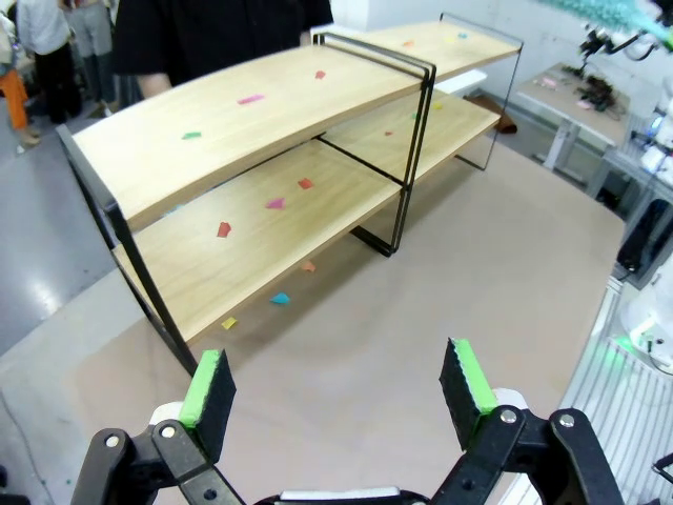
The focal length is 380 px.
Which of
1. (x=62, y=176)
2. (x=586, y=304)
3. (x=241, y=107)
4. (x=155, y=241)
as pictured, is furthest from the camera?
(x=62, y=176)

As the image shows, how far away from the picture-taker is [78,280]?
1551 millimetres

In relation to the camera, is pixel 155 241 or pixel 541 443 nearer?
pixel 541 443

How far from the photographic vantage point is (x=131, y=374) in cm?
51.8

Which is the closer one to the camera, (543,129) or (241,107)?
(241,107)

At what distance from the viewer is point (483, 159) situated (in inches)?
37.54

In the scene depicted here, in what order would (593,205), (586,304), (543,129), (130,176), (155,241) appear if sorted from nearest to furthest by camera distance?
(130,176) < (155,241) < (586,304) < (593,205) < (543,129)

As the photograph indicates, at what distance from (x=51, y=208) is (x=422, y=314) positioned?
91.47 inches

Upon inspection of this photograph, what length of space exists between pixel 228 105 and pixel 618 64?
3383 mm

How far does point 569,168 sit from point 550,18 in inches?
50.90

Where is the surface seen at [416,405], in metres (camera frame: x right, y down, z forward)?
(0.117, 0.213, 0.517)

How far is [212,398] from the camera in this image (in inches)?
4.47

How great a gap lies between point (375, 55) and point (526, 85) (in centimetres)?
159.1

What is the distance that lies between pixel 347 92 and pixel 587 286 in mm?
631

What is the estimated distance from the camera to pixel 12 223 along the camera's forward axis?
1777 millimetres

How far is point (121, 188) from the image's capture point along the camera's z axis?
280 mm

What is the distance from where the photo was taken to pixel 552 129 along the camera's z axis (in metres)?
2.902

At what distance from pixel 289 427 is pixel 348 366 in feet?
0.420

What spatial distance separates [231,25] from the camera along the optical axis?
677 mm

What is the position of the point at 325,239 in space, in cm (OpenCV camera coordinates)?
(-1.4, -2.5, 50.1)

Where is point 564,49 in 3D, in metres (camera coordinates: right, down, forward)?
(1.898, -1.732, 2.439)

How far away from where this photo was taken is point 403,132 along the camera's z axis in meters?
0.708

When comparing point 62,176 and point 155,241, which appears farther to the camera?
point 62,176
